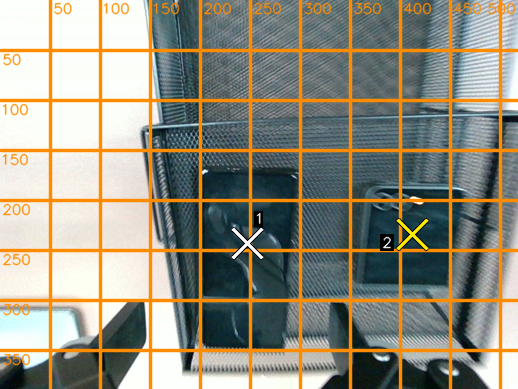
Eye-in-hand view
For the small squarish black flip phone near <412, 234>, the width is seven centimetres.
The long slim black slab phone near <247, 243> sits twenty-four centimetres from the camera.
